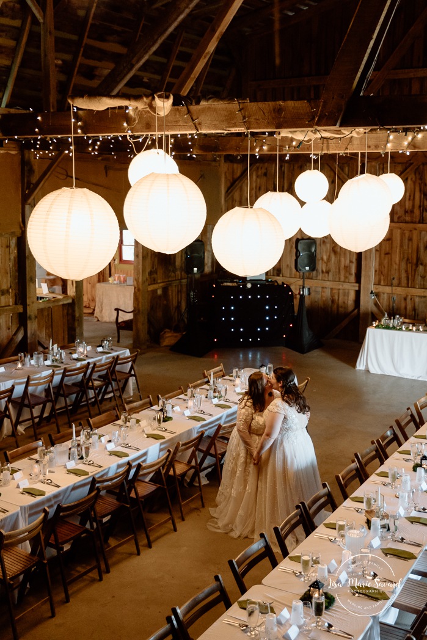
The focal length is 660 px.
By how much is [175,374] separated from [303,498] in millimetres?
5433

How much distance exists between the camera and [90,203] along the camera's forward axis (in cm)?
423

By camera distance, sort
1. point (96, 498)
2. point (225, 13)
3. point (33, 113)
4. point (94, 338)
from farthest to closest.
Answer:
point (94, 338) > point (33, 113) > point (225, 13) > point (96, 498)

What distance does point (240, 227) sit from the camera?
189 inches

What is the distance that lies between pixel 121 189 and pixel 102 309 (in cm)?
438

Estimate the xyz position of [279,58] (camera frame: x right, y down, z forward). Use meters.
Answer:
(1.35, -5.37, 13.46)

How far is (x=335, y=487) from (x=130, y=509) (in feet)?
8.08

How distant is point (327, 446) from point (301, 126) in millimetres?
3997

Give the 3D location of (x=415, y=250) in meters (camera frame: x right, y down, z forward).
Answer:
(4.01, -1.39, 13.02)

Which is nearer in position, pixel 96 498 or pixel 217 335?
pixel 96 498

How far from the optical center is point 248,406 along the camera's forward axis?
6023 millimetres

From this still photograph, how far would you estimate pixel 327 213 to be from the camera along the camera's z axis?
719 centimetres

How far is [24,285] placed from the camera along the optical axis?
10.8 meters

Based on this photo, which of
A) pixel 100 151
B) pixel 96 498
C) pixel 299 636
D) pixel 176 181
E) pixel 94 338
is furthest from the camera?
pixel 94 338

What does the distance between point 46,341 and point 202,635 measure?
872 centimetres

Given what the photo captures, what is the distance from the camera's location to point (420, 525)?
4.55m

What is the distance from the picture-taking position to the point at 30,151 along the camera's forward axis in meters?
10.7

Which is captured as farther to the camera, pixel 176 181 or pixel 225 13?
pixel 225 13

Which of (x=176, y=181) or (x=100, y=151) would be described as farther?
(x=100, y=151)

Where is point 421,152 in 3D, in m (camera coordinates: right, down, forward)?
(3.86, -3.10, 12.19)

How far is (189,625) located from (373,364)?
8460 mm

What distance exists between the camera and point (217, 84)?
13.8m

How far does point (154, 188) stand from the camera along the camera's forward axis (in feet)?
14.1
